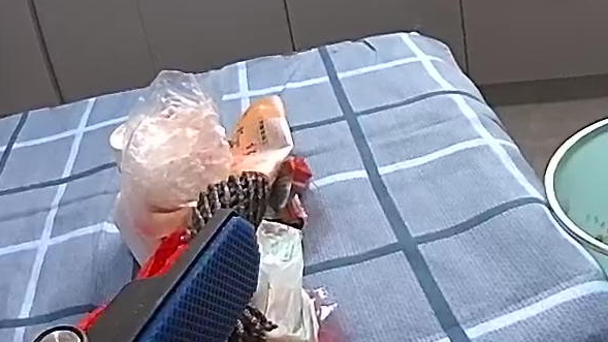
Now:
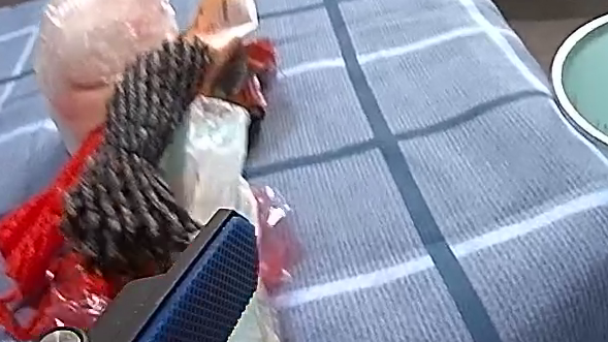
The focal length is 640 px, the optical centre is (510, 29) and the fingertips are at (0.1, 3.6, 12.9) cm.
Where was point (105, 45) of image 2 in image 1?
[181, 178]
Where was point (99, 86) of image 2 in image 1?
[176, 210]
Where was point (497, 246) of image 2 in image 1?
[502, 329]
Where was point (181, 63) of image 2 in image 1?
[247, 195]
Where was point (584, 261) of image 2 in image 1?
[571, 340]
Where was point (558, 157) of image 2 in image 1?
[550, 256]
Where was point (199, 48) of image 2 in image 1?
[260, 181]
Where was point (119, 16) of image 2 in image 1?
[188, 151]
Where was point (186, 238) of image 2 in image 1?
[268, 334]
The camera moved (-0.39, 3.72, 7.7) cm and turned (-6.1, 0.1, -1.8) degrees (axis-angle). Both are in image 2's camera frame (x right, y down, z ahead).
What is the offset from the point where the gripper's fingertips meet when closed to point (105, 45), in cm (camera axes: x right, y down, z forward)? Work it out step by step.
In image 1: (181, 178)
Lens distortion: too large to triangulate
Estimated depth ~ 25.3 cm
Right of the camera ~ -18.7 cm
Down from the camera ~ 0.8 cm
From the fingertips = (right, down, depth) - fingertips = (-18.7, 0.8, 25.3) - (0.1, 3.6, 12.9) = (-18.8, -2.8, 12.4) cm
If I closed now, would that point be between the fingertips? no
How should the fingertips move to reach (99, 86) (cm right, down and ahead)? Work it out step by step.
In image 1: (176, 210)
Lens distortion: too large to triangulate
Estimated depth ~ 25.4 cm
Right of the camera ~ -19.2 cm
Down from the camera ~ 2.7 cm
From the fingertips = (right, down, depth) - fingertips = (-19.2, 2.7, 25.4) - (0.1, 3.6, 12.9) = (-19.3, -0.9, 12.5) cm
If I closed now, would that point be between the fingertips? no
